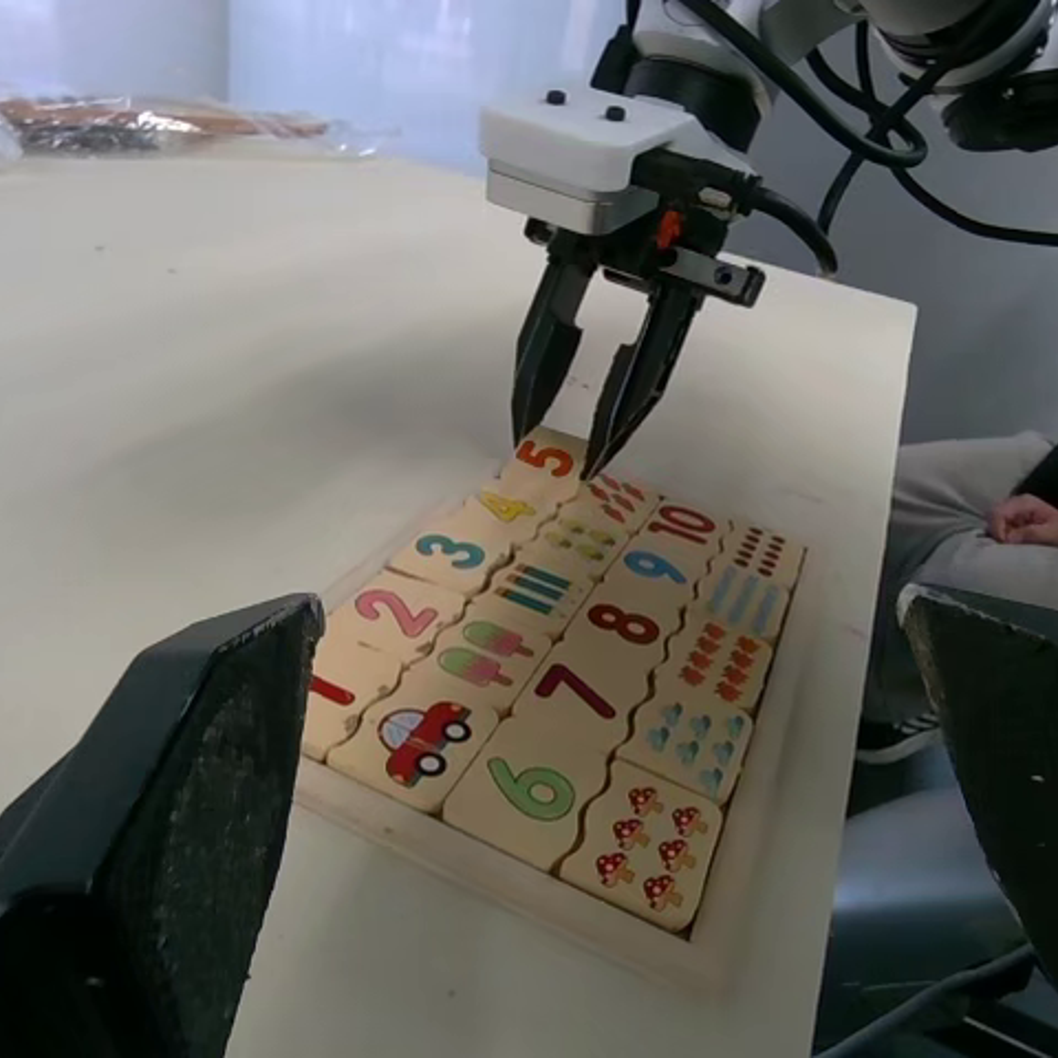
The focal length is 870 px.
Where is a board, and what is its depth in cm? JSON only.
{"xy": [569, 748], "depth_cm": 21.0}
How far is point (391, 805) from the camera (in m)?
0.186
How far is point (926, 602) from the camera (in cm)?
10.0
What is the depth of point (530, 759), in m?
0.205
